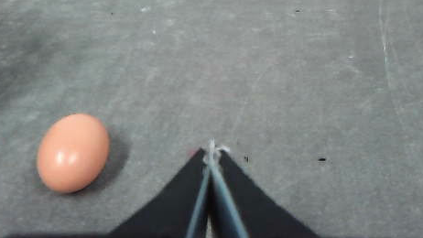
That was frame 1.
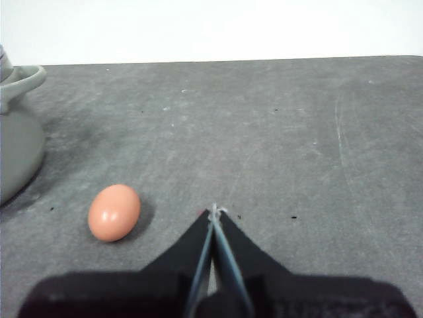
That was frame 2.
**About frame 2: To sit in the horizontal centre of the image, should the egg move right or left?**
right

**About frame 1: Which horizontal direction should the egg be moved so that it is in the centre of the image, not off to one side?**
right

